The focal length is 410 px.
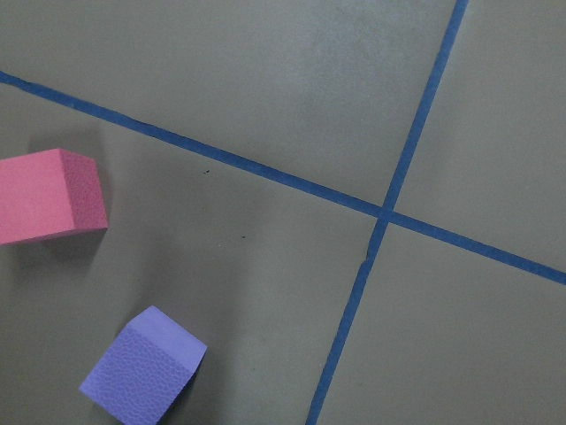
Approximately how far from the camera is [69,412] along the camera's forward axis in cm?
34.9

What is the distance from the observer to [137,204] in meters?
0.351

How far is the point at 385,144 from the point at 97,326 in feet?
0.956

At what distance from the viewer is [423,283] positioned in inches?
13.81

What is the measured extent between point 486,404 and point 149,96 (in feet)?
1.288

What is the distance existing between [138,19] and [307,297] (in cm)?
27.9

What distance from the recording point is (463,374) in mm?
351

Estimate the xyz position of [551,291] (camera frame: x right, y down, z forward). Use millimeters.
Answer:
(230, 69, 351)

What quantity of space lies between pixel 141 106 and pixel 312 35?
0.523 feet

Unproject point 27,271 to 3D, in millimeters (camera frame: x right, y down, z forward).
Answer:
(-220, 52, 350)

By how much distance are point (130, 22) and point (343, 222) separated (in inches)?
9.89

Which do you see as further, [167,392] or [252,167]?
[252,167]

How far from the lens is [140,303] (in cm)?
35.0

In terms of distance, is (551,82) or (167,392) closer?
(167,392)

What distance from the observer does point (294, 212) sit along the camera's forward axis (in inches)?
13.82

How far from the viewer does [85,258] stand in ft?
1.149

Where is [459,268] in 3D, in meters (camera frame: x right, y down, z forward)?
(0.150, 0.049, 0.351)

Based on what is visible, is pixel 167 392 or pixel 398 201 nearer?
pixel 167 392

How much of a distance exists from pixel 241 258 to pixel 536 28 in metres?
0.323

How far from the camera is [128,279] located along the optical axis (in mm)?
350

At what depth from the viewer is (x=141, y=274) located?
35.0 centimetres
